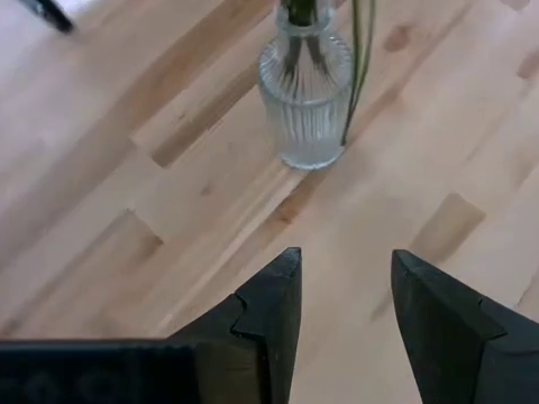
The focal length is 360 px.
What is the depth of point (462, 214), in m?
0.273
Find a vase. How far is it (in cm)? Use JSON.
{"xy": [307, 57], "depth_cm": 19.4}
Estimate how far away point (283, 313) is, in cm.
7.6
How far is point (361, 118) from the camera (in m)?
0.299
